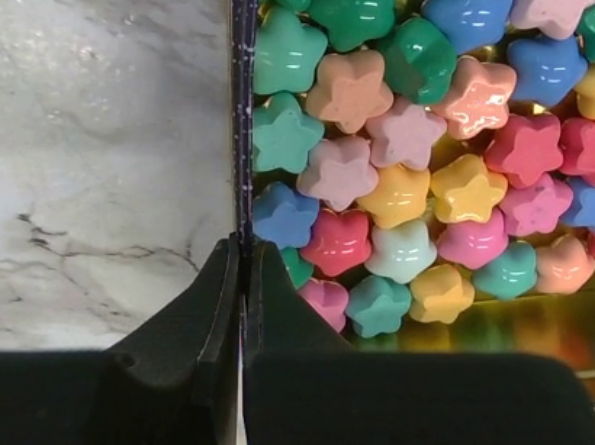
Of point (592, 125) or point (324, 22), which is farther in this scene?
point (592, 125)

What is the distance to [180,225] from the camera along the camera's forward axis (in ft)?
0.614

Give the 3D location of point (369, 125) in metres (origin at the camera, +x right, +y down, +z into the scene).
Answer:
(0.021, -0.028, 0.164)

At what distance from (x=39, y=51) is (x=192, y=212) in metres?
0.067

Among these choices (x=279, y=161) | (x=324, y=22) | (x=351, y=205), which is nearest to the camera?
(x=324, y=22)

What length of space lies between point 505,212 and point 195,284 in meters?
0.119

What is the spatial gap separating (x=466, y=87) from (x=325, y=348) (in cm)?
10.3

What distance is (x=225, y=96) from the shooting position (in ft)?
0.536

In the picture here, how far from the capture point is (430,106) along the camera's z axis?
0.534ft

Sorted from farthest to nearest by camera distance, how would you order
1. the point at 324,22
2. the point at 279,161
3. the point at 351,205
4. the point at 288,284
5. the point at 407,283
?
the point at 407,283, the point at 351,205, the point at 279,161, the point at 324,22, the point at 288,284

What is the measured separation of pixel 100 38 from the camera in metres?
0.147

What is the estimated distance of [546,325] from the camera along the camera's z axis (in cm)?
21.8

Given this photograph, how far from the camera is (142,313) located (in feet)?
0.677

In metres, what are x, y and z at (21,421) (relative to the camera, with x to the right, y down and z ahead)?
(-0.015, 0.011, 0.031)

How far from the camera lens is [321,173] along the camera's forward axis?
0.538ft

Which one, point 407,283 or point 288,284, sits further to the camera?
point 407,283

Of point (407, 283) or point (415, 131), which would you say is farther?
point (407, 283)

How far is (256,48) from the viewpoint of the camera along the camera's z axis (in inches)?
5.55

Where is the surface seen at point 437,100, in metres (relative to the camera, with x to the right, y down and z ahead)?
(0.038, -0.034, 0.155)

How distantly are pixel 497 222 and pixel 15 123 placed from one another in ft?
0.498

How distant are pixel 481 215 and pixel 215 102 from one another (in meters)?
0.090

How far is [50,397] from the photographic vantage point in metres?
0.032

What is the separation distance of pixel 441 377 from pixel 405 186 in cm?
14.2
